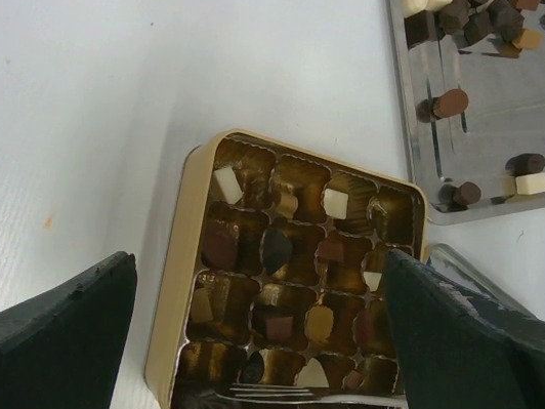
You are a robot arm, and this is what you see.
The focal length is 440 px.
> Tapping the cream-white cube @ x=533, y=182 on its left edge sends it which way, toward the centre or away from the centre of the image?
away from the centre
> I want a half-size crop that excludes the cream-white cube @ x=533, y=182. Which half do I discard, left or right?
right
